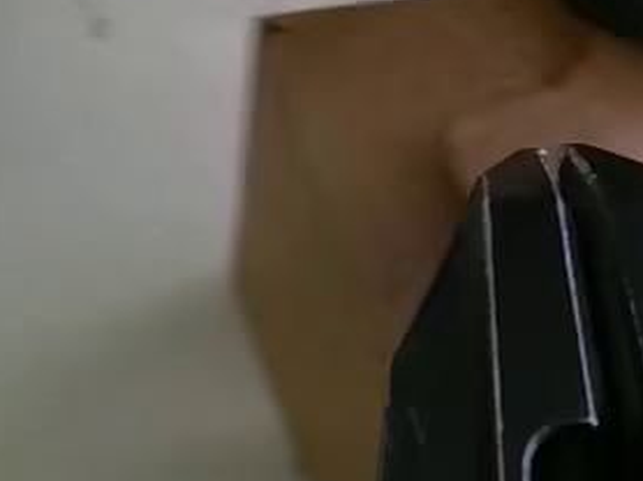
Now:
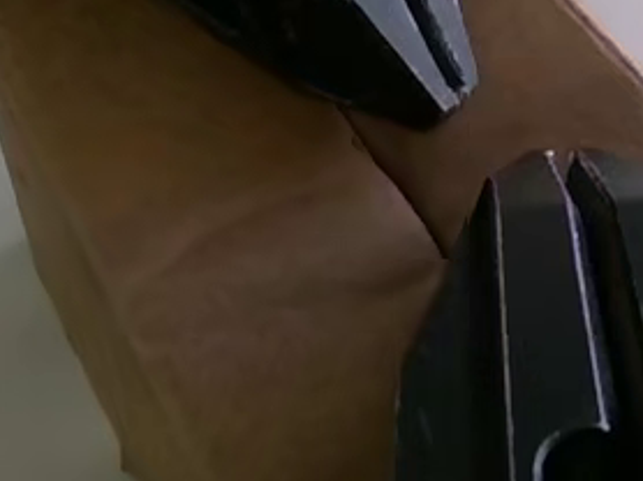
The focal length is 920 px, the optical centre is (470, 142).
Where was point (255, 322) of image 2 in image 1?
hidden
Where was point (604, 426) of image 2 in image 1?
on the gripper
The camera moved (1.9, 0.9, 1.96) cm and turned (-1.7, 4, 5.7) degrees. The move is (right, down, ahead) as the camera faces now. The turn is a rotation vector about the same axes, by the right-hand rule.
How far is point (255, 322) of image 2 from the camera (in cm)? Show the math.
In image 1: hidden, so can't triangulate
Estimated depth ≈ 9.1 cm
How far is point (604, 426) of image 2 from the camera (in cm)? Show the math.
In image 1: it moves with the camera, so can't triangulate
Estimated depth ≈ 6.1 cm
